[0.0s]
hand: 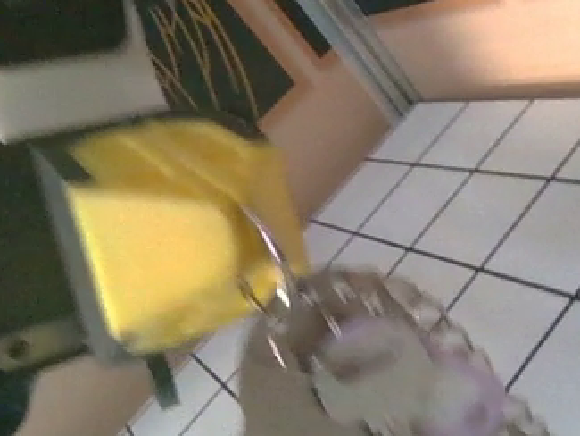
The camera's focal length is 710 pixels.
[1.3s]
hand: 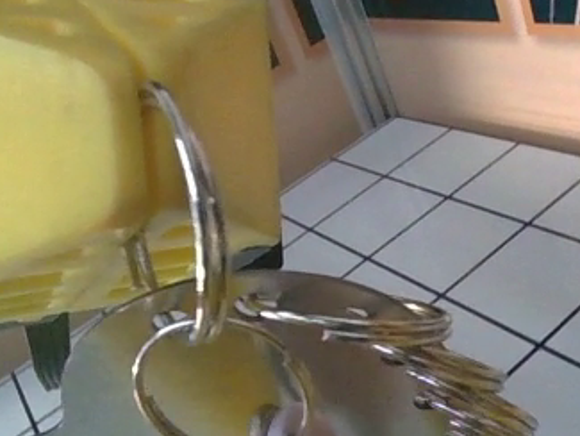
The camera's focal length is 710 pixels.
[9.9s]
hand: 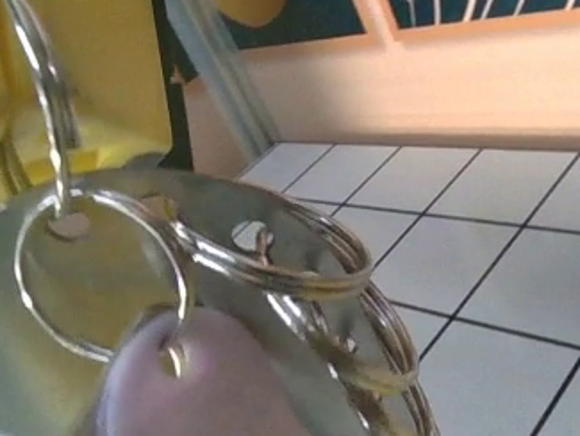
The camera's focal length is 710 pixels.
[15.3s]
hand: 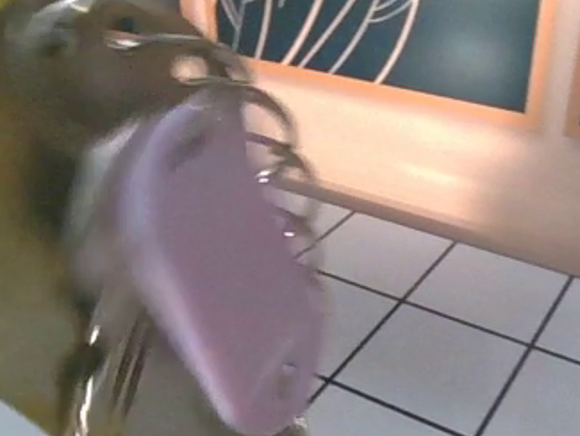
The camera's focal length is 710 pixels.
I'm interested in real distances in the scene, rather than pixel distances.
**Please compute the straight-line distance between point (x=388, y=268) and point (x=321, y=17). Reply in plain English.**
They're about 0.224 metres apart.

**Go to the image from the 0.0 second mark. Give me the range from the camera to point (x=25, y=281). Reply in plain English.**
Maybe 0.201 metres.

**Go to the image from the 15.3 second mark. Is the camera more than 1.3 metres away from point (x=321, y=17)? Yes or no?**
No

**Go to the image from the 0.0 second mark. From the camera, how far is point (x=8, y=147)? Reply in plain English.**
0.194 metres from the camera.

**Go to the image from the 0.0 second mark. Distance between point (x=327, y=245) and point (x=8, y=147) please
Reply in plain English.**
roughly 0.570 metres

